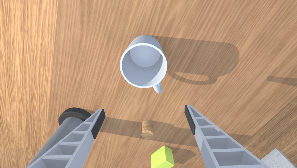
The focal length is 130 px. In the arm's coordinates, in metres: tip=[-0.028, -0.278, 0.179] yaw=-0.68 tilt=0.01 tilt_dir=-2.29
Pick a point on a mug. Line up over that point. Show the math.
Mug: at (144, 63)
Going straight down, the gripper lands at: (147, 60)
Gap right in the picture ≈ -0.006 m
Gap up in the picture ≈ -0.006 m
Picture right, in the arm's axes = (cos(yaw), sin(yaw)) = (cos(-0.68), sin(-0.68)) = (0.778, -0.629)
Picture up, in the arm's axes = (-sin(yaw), cos(yaw)) = (0.629, 0.778)
Move = gap right × picture right + gap up × picture up = -0.006 × (0.778, -0.629) + (-0.006) × (0.629, 0.778) = (-0.008, -0.001) m
Goal = tip + move = (-0.028, -0.278) + (-0.008, -0.001) = (-0.036, -0.279) m
Distance to move = √((-0.008)² + (-0.001)²) = 0.008 m
Already lined up (within 0.02 m)? 0.008 < 0.02, so yes
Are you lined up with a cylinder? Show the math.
Cylinder: at (147, 129)
Going straight down, the gripper lands at: (147, 60)
Gap right in the picture ≈ -0.011 m
Gap up in the picture ≈ -0.174 m
Picture right, in the arm's axes = (cos(yaw), sin(yaw)) = (cos(-0.68), sin(-0.68)) = (0.778, -0.629)
Picture up, in the arm's axes = (-sin(yaw), cos(yaw)) = (0.629, 0.778)
Move = gap right × picture right + gap up × picture up = -0.011 × (0.778, -0.629) + (-0.174) × (0.629, 0.778) = (-0.118, -0.128) m
Goal = tip + move = (-0.028, -0.278) + (-0.118, -0.128) = (-0.146, -0.406) m
Distance to move = √((-0.118)² + (-0.128)²) = 0.174 m
Lined up (within 0.02 m)? 0.174 ≥ 0.02, so no
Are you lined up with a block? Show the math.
Block: at (162, 158)
Going straight down, the gripper lands at: (147, 60)
Gap right in the picture ≈ 0.027 m
Gap up in the picture ≈ -0.291 m
Picture right, in the arm's axes = (cos(yaw), sin(yaw)) = (cos(-0.68), sin(-0.68)) = (0.778, -0.629)
Picture up, in the arm's axes = (-sin(yaw), cos(yaw)) = (0.629, 0.778)
Move = gap right × picture right + gap up × picture up = 0.027 × (0.778, -0.629) + (-0.291) × (0.629, 0.778) = (-0.162, -0.243) m
Goal = tip + move = (-0.028, -0.278) + (-0.162, -0.243) = (-0.190, -0.521) m
Distance to move = √((-0.162)² + (-0.243)²) = 0.292 m
Lined up (within 0.02 m)? 0.292 ≥ 0.02, so no
